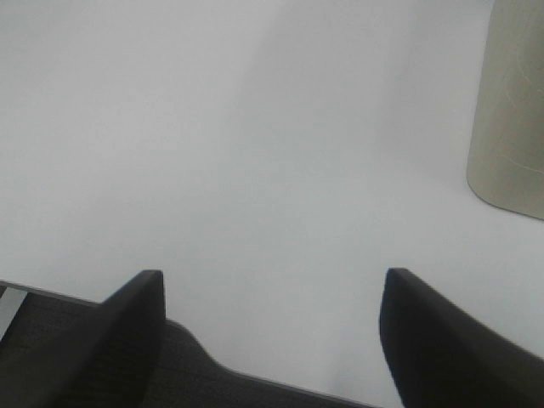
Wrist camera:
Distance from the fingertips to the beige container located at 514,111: 9.9 inches.
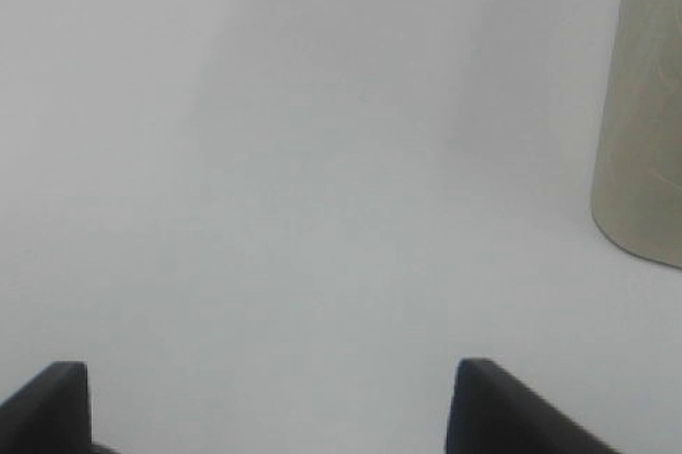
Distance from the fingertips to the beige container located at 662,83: 10.0 inches.
